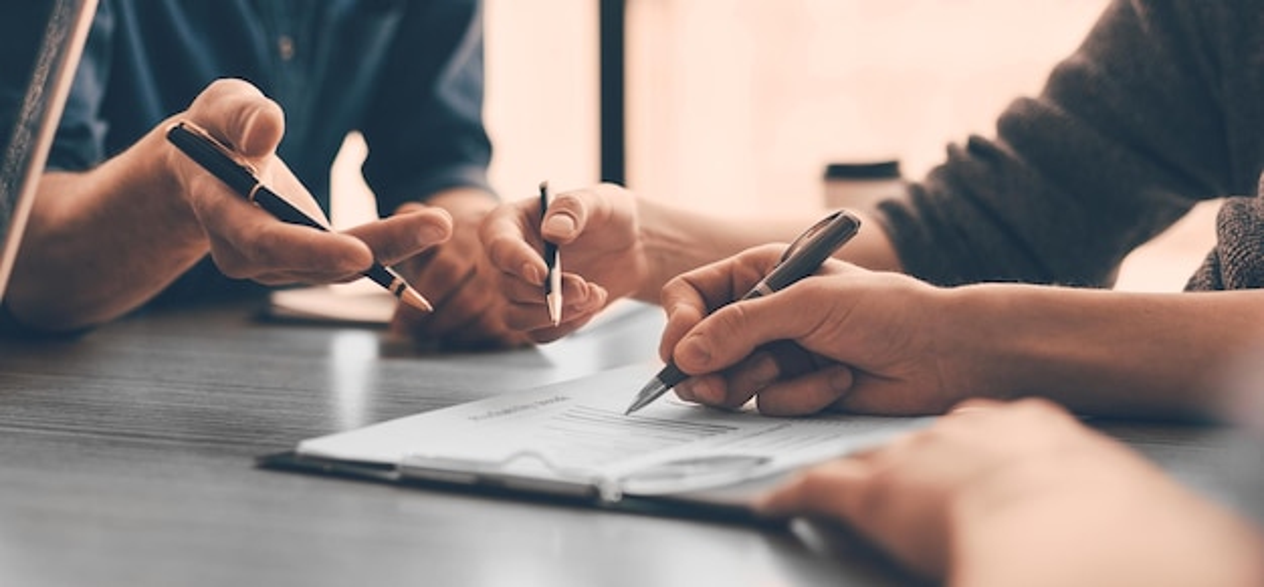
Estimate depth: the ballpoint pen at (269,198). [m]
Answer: 0.924 metres
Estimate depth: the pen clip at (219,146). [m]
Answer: 0.939 metres
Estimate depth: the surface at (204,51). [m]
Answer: 1.385 metres
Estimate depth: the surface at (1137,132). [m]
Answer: 1.136 metres
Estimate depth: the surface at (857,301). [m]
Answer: 0.834 metres
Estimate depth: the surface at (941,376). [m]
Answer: 0.839 metres
